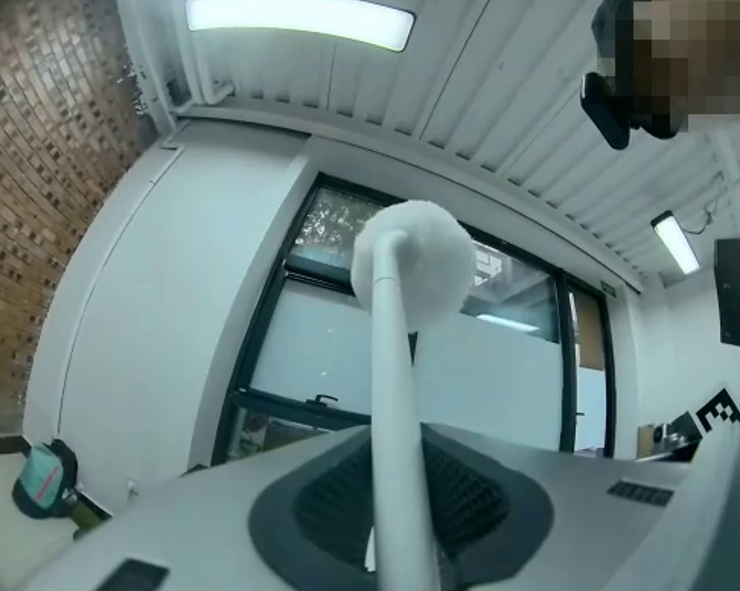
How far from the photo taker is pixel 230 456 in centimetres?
143.0

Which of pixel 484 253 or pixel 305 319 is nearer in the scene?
pixel 305 319

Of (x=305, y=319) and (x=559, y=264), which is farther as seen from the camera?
(x=559, y=264)

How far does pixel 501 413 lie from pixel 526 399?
441 millimetres

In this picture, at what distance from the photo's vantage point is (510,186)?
2.389 meters

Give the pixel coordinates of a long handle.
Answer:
(399, 422)

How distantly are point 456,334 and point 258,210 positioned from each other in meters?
2.207

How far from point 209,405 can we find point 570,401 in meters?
3.985

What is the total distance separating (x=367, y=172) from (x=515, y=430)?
344.3cm

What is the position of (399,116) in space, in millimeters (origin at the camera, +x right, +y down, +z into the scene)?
(259, -1895, 2091)

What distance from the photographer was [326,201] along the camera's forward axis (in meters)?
2.462

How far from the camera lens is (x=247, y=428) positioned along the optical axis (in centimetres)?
154.0

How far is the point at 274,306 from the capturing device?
74.83 inches

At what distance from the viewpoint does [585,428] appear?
2201mm

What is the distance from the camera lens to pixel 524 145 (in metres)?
1.853

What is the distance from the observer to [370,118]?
2.209m

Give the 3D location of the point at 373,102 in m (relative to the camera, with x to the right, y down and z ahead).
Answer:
(-0.018, -2.010, 2.036)

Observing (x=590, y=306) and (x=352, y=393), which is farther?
(x=590, y=306)
